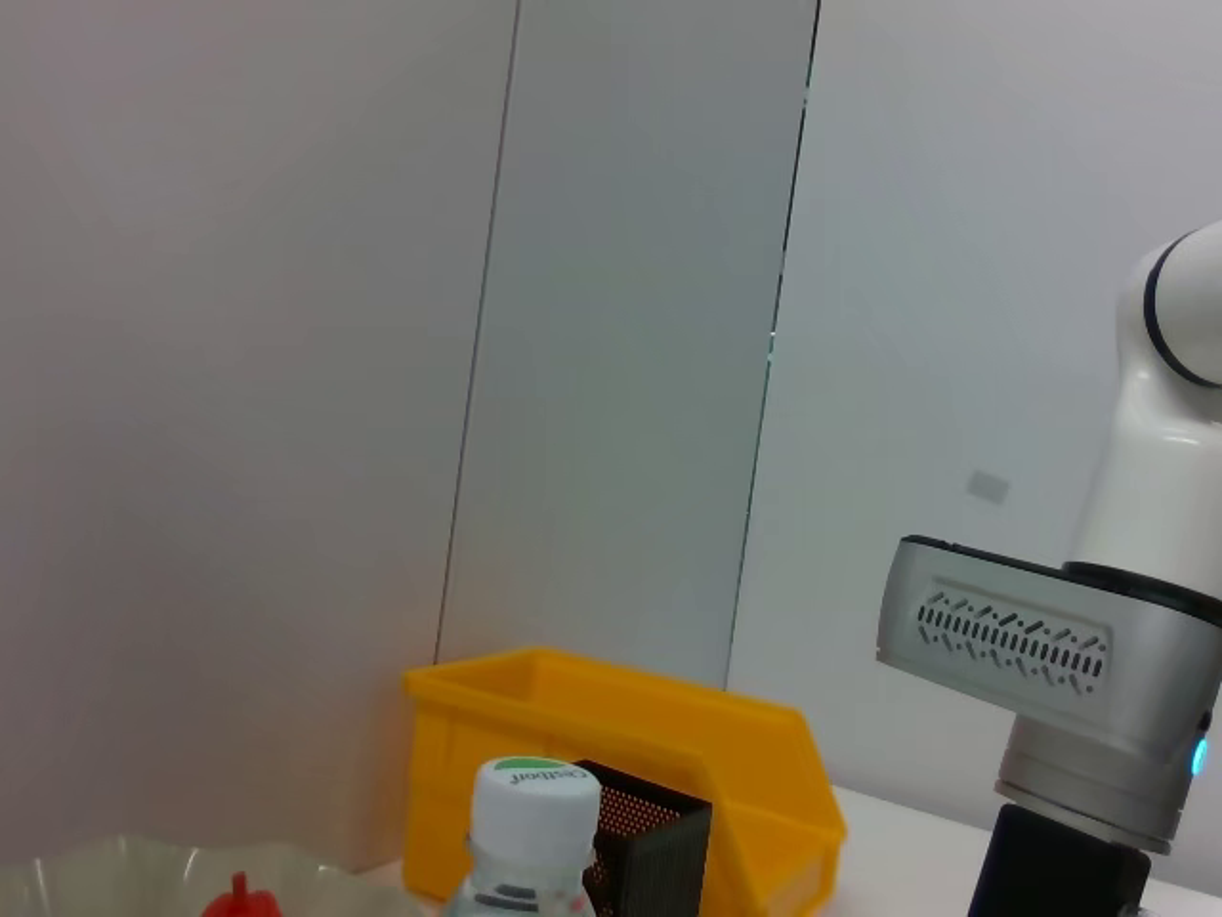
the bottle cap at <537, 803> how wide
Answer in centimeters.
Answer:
3 centimeters
